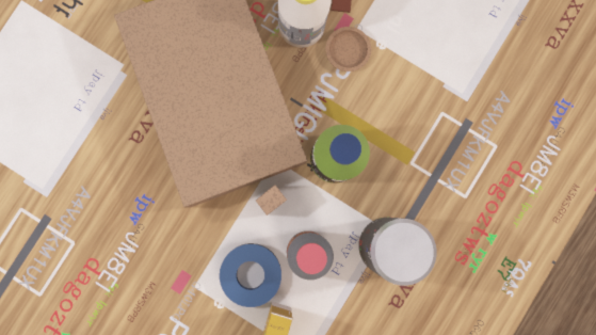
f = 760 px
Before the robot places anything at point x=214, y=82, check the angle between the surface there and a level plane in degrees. 0
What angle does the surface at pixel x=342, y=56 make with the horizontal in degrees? 1
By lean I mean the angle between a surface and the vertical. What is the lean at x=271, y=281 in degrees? 90
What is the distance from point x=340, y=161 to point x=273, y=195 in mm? 115
